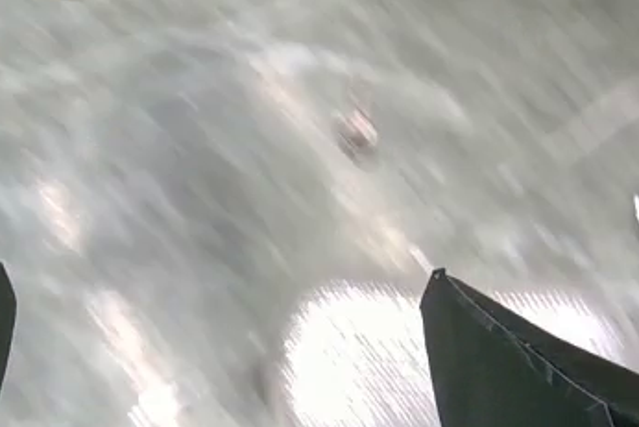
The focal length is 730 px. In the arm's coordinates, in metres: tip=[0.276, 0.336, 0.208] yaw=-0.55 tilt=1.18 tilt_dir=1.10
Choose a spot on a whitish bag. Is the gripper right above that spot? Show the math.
Whitish bag: at (375, 381)
Going straight down, the gripper lands at: (319, 363)
Error right in the image ≈ 0.024 m
Error up in the image ≈ -0.009 m
Image right, in the arm's axes = (cos(yaw), sin(yaw)) = (cos(-0.55), sin(-0.55)) = (0.853, -0.523)
Image up, in the arm's axes = (-sin(yaw), cos(yaw)) = (0.523, 0.853)
Move = error right × image right + error up × image up = 0.024 × (0.853, -0.523) + (-0.009) × (0.523, 0.853) = (0.016, -0.020) m
Goal = tip + move = (0.276, 0.336) + (0.016, -0.020) = (0.292, 0.316) m
Distance to move = √(0.016² + (-0.020)²) = 0.026 m
Lined up (within 0.02 m)? 0.026 ≥ 0.02, so no
